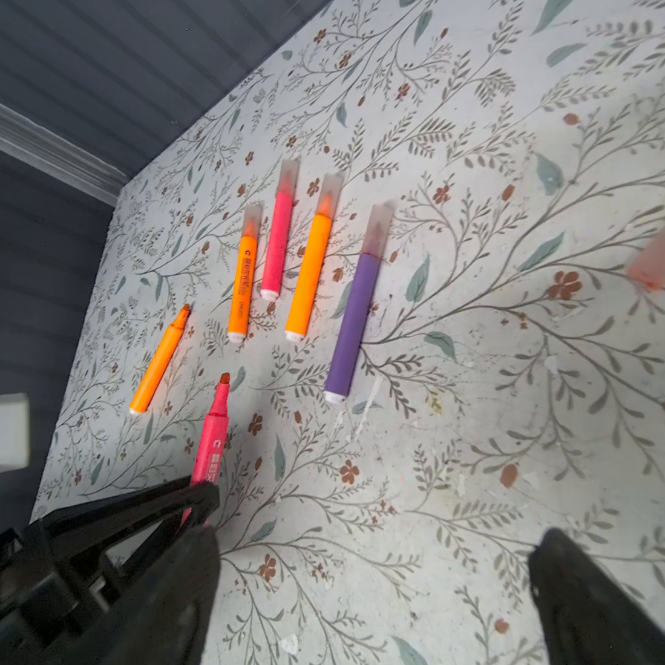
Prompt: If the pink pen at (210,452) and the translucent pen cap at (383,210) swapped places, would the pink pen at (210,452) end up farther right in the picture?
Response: Yes

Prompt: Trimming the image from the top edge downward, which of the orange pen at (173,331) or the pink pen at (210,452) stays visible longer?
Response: The pink pen

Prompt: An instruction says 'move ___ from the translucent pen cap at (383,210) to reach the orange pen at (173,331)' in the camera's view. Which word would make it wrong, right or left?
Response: Right

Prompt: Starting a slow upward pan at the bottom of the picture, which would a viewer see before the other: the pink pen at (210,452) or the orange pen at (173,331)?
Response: The pink pen

